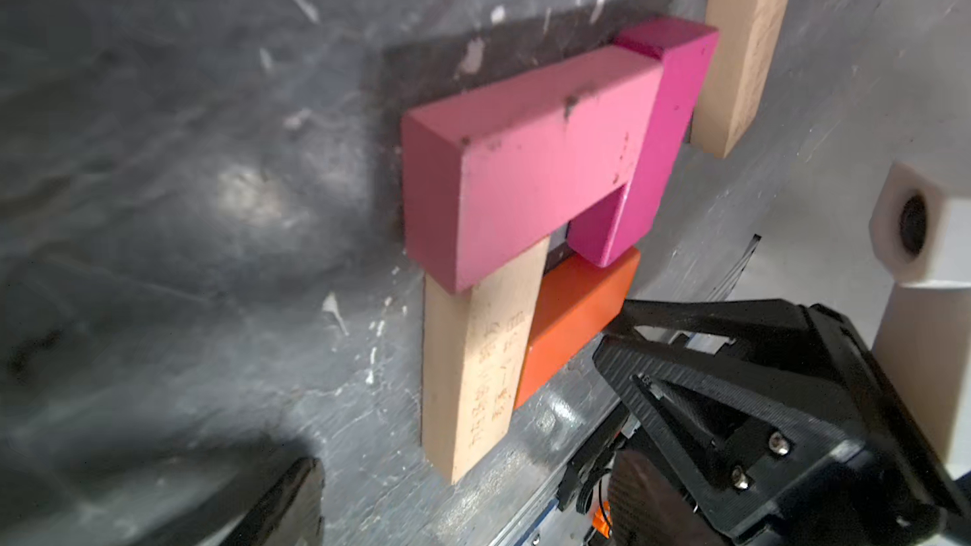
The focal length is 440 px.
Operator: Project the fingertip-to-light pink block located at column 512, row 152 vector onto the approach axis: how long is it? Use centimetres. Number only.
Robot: 0.7
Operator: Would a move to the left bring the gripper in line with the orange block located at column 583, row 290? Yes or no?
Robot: no
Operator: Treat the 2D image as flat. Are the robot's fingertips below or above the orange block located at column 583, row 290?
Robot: below
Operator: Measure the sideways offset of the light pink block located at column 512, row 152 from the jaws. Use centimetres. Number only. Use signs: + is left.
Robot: -0.7
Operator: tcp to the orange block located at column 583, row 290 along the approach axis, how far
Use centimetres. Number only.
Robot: 4.9
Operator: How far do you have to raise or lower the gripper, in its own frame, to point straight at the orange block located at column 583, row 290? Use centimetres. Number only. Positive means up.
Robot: 1.5
